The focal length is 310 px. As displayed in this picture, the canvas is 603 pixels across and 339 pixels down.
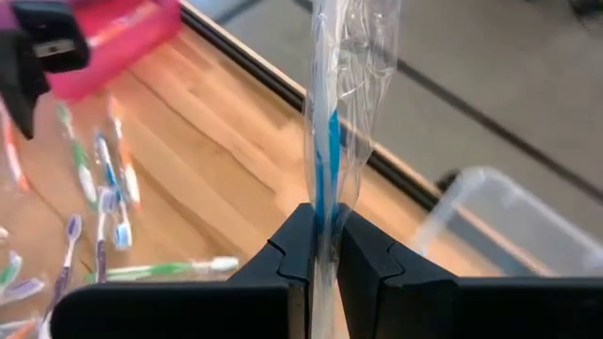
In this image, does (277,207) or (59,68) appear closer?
(59,68)

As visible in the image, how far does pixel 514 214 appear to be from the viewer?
0.30 metres

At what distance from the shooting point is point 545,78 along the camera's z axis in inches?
71.07

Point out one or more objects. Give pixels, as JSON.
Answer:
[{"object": "blue toothbrush", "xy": [324, 141]}]

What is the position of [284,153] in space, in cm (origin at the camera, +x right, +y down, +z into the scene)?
(-2.4, -2.0, 46.4)

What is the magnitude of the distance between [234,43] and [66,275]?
1.379 ft

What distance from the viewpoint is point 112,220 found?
398 millimetres

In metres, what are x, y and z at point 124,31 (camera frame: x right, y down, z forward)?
(-0.272, -0.211, 0.471)

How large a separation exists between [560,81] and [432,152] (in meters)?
1.04

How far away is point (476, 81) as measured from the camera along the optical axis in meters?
1.75

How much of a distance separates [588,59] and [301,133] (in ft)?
7.80

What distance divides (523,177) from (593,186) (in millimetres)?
357

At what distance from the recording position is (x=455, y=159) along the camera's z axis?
4.924 feet

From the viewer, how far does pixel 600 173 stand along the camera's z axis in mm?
1537

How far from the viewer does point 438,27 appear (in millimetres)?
1925

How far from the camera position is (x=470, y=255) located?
415 mm

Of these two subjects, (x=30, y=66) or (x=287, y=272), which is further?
(x=30, y=66)

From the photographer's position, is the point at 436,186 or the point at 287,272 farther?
the point at 436,186
